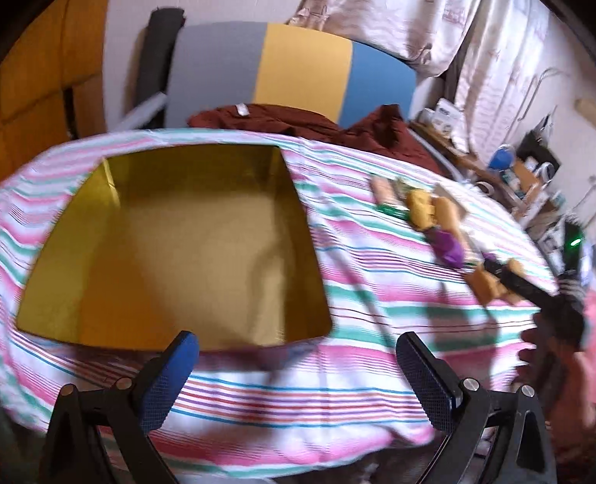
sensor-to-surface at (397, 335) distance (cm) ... 20
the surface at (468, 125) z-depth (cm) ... 107
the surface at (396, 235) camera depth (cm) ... 31
